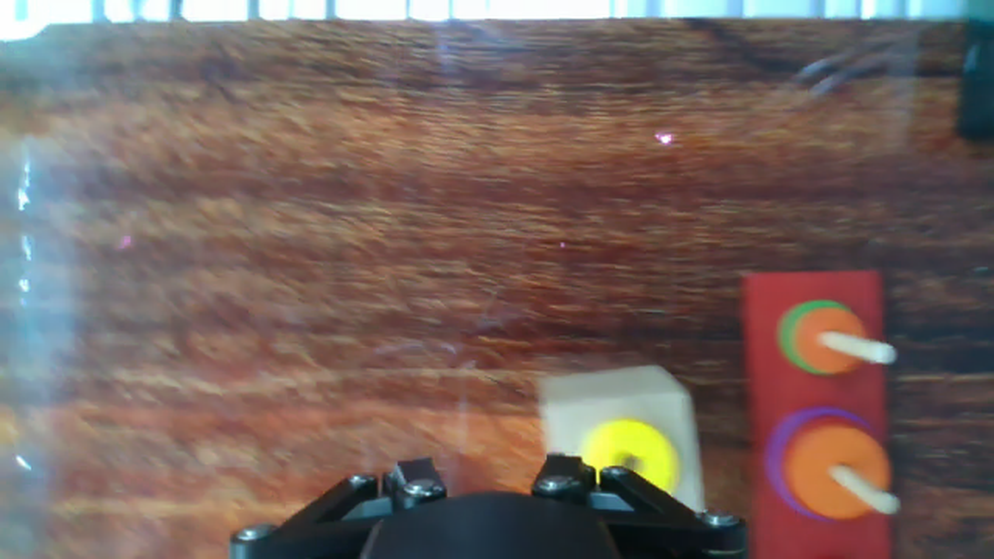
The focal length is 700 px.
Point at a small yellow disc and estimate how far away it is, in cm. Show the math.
Position in the image: (623, 443)
Edges: (587, 437), (680, 464)
Size in the image = sqrt((680 - 587)^2 + (464 - 437)^2) = 97 px
Actual size ≈ 3.9 cm
Distance from the camera = focal length * actual size / size in the image = 700 * 3.9 / 97 = 28.1 cm
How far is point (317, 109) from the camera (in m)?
0.351
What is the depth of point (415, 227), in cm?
35.1
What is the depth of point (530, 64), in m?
0.347
